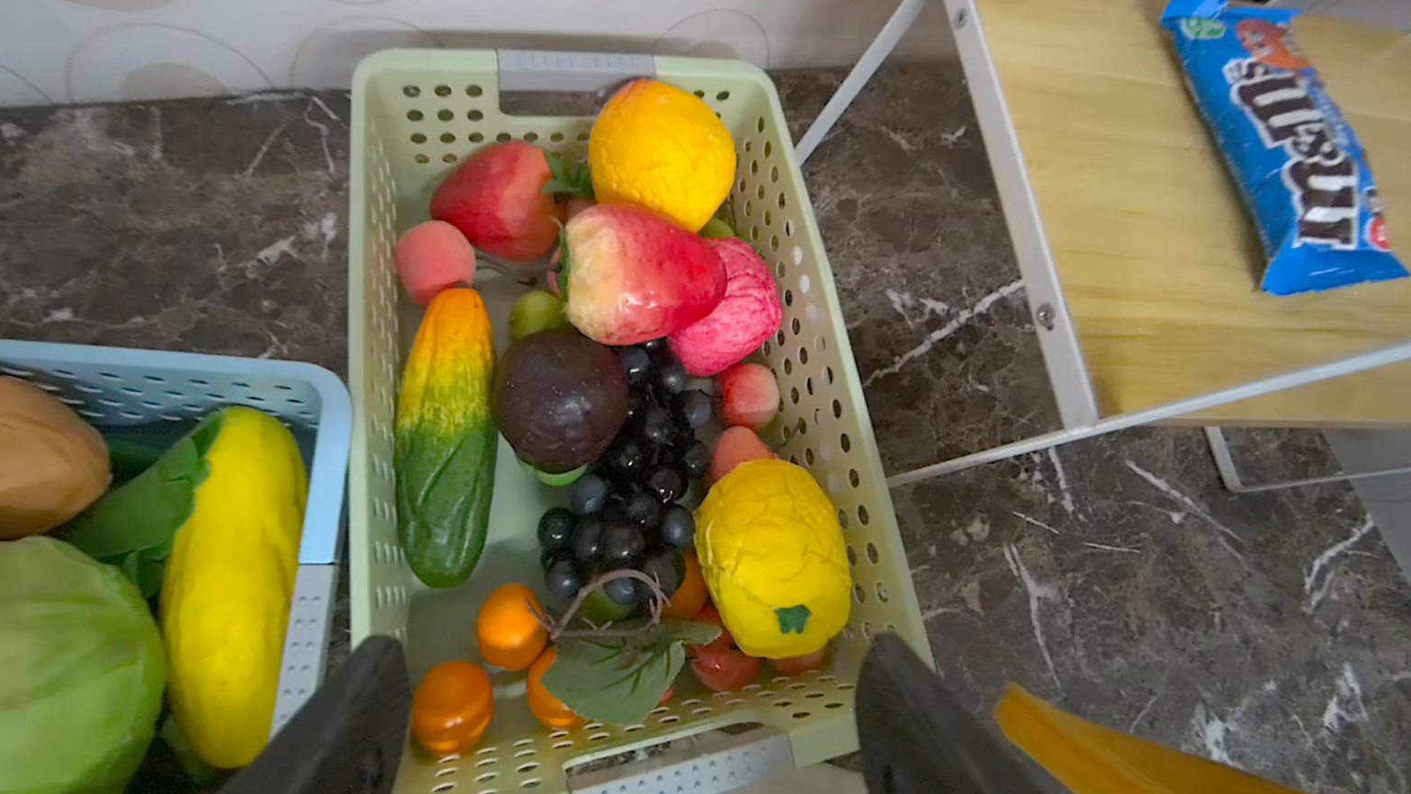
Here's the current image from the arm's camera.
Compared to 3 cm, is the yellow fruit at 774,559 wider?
Yes.
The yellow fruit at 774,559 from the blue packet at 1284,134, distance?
Roughly 25.0 cm.
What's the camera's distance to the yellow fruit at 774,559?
About 23.7 cm from the camera.
